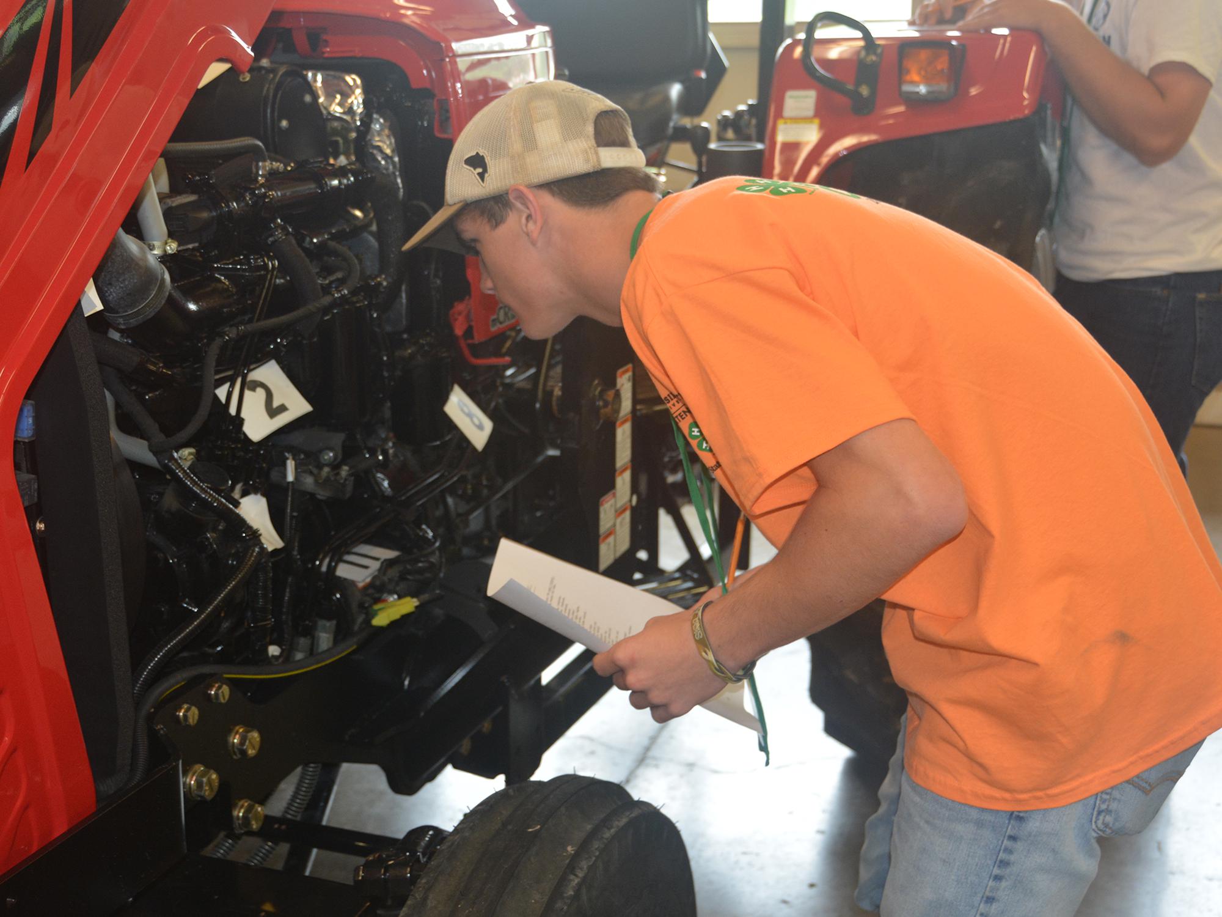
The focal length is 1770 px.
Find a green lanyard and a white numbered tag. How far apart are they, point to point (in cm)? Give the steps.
Green lanyard: pixel (706, 517), depth ≈ 153.0 cm
White numbered tag: pixel (267, 401), depth ≈ 167.5 cm
Gap in the image plane ≈ 42.1 cm
Depth gap = 167.5 - 153.0 = 14.5 cm
Straight-line distance = √(gap in the image plane² + depth gap²) = √(42.1² + 14.5²) = 44.5 cm
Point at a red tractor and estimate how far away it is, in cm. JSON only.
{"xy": [909, 159], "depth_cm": 228.3}
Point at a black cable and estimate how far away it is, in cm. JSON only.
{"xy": [210, 670], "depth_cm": 153.0}
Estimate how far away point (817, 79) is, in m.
2.206
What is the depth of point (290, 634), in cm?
171.8
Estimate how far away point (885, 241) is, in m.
1.297
